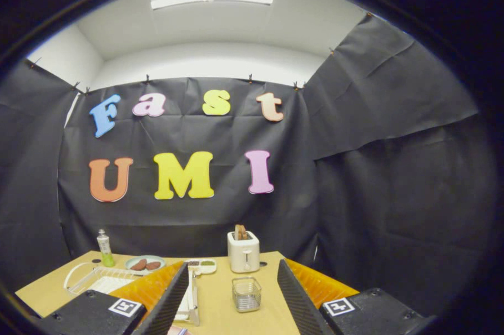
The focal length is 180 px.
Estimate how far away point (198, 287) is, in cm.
58.7
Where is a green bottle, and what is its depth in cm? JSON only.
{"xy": [105, 248], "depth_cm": 64.1}
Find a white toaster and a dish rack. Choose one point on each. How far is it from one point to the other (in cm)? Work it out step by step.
White toaster: at (243, 251), depth ≈ 70.5 cm
Dish rack: at (102, 278), depth ≈ 48.9 cm
Offset across the image ≈ 58.9 cm
Depth offset = 70.5 − 48.9 = 21.6 cm
Distance = √(offset across the image² + depth offset²) = √(58.9² + 21.6²) = 62.7 cm
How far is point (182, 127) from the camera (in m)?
1.026
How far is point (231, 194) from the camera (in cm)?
106.8
